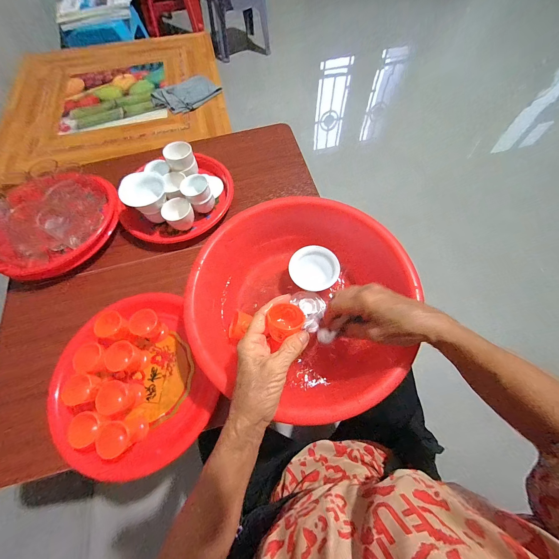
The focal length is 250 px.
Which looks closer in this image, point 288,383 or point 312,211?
point 288,383

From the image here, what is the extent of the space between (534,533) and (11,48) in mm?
1663

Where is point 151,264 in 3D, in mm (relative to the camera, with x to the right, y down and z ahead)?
(-253, -29, 491)

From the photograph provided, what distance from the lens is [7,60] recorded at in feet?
2.743

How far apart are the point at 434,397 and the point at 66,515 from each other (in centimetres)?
103.0

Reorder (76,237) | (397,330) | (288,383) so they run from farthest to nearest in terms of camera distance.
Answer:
1. (76,237)
2. (288,383)
3. (397,330)

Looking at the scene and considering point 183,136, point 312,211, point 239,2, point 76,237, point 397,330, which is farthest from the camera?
point 239,2

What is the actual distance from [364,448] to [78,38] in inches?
69.66

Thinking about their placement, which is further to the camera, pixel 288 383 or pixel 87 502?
pixel 87 502

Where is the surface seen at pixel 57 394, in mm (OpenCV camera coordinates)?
(-340, 175, 379)

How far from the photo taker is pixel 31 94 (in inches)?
31.39

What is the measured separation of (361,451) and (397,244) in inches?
13.30

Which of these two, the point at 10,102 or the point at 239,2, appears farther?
the point at 239,2

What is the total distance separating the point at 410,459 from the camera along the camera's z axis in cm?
46.8

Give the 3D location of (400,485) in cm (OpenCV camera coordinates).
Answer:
(13.1, 22.2, 26.8)

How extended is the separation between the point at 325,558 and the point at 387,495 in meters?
0.087

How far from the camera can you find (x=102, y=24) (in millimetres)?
1053

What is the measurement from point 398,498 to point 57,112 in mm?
1221

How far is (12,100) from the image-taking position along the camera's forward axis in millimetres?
784

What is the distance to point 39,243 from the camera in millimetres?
483

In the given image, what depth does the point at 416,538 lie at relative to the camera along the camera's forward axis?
20.7cm

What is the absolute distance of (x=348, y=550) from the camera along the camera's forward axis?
0.741ft

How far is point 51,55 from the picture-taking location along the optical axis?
893 mm
